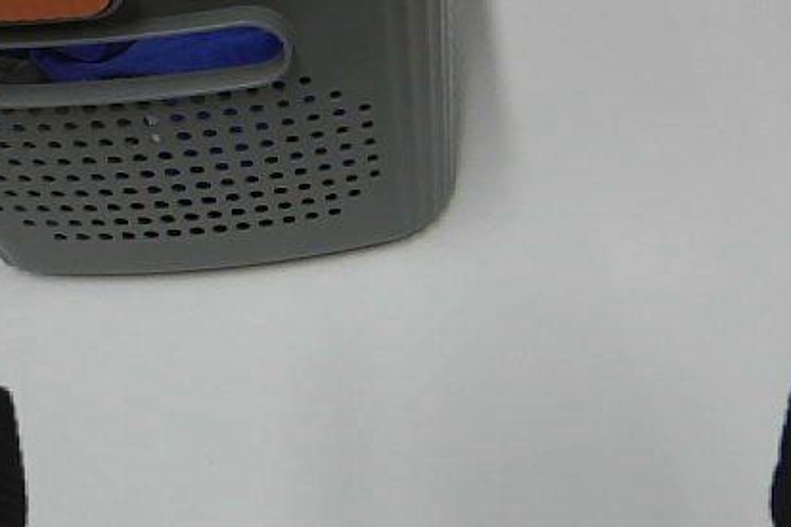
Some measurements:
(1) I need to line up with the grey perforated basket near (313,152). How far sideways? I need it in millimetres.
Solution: Left by 32 mm
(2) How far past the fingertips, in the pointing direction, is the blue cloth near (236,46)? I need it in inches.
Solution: 9.5 in
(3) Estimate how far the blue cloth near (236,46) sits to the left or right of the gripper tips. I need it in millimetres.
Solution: Left by 56 mm
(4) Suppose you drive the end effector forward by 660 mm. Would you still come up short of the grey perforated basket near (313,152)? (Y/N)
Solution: N
